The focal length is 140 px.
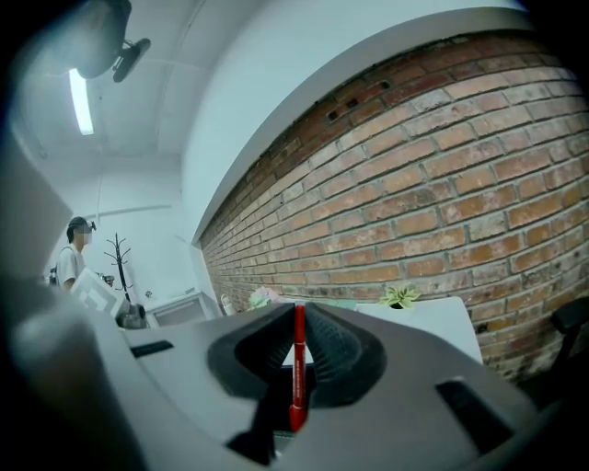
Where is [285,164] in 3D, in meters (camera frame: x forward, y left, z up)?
(0.544, 0.058, 0.297)

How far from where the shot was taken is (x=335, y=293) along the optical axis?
482 mm

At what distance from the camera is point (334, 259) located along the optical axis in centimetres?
46.5

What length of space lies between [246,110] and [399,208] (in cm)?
67.1

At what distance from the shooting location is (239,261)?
972mm

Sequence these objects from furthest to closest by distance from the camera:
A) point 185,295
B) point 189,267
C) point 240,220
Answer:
1. point 189,267
2. point 185,295
3. point 240,220

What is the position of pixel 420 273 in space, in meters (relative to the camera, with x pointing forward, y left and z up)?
(0.295, -0.323, -0.104)

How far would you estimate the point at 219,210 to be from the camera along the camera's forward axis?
3.640 ft

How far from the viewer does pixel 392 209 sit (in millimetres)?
326

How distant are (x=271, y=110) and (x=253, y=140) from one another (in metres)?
0.144

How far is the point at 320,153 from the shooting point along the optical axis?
17.10 inches

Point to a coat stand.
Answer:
(119,261)

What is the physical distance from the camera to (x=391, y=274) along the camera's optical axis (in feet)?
1.139

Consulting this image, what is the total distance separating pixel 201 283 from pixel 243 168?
6.472 feet

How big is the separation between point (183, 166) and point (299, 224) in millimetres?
2378

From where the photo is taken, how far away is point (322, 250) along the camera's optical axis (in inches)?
19.34

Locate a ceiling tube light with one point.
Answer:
(81, 98)

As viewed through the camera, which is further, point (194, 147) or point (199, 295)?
point (199, 295)

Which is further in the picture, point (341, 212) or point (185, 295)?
point (185, 295)
